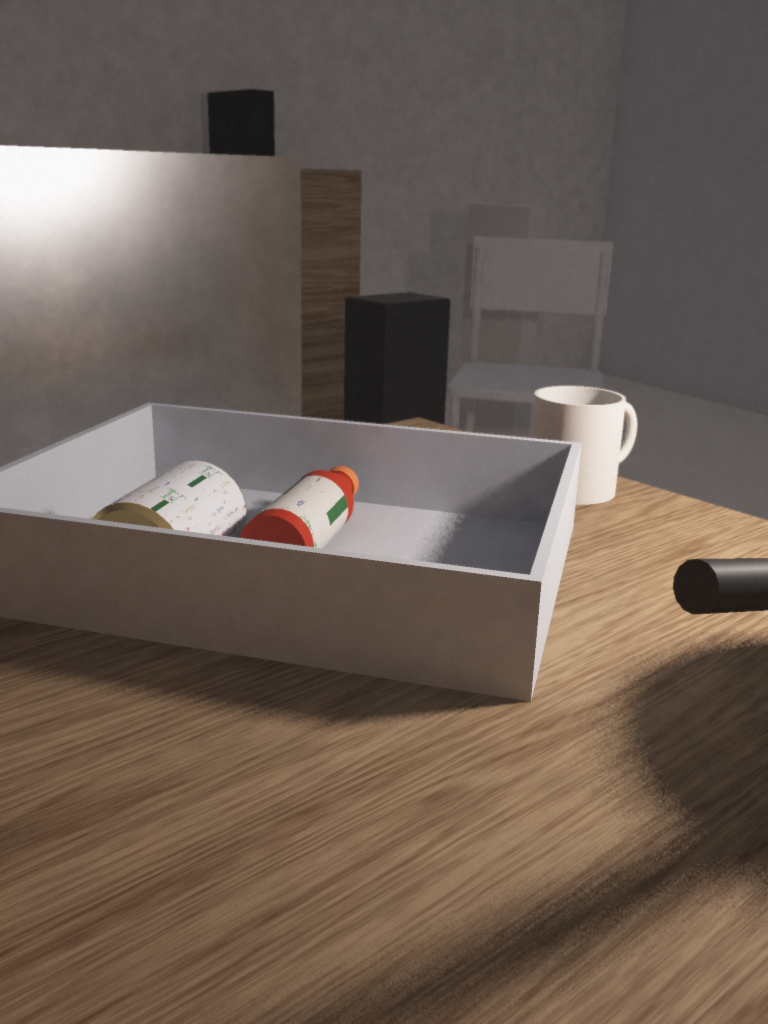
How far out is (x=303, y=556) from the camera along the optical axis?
0.550m

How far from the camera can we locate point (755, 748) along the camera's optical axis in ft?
1.648

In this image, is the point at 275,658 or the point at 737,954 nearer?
the point at 737,954

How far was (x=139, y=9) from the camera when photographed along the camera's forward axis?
355.0 centimetres

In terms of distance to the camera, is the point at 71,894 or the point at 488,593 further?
the point at 488,593

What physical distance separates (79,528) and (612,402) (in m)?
0.524

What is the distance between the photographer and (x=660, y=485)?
3383 mm

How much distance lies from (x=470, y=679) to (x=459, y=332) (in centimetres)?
438.5

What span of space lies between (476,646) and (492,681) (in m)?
0.023

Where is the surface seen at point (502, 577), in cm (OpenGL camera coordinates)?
(6.5, -3.6, -52.1)

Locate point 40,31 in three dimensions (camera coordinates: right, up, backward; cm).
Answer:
(-123.4, 172.7, -339.6)

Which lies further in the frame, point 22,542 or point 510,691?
point 22,542

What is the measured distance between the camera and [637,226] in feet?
16.133

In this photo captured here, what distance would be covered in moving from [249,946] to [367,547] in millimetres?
411

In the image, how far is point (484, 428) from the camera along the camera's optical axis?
3.577 meters

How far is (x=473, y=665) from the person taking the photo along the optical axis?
0.544 m

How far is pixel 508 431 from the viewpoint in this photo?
3.487 metres

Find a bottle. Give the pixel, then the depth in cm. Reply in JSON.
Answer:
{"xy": [307, 510], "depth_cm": 69.0}
